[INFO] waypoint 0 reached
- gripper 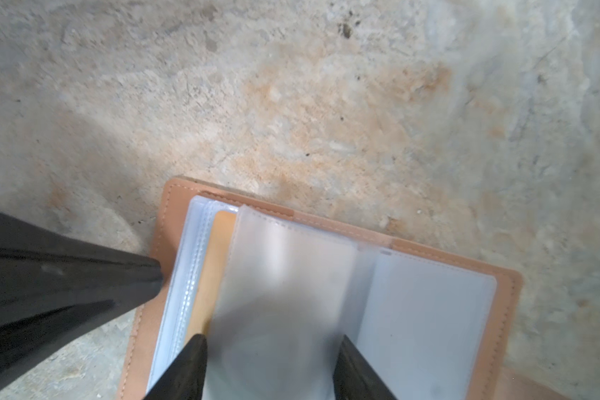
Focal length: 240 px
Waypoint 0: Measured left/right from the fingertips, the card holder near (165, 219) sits 4.4 cm left.
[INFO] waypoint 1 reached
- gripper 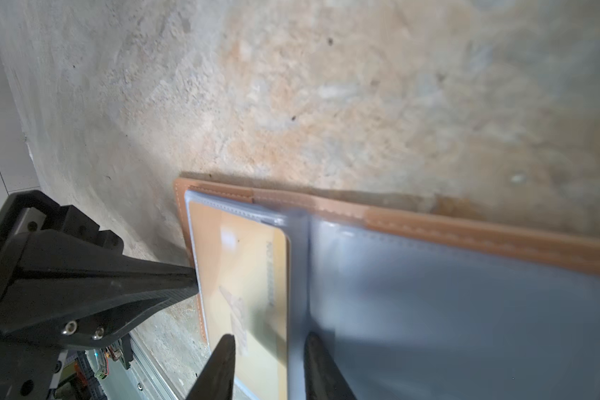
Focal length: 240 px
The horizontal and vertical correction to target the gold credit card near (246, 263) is 0.6 cm left and 2.8 cm up.
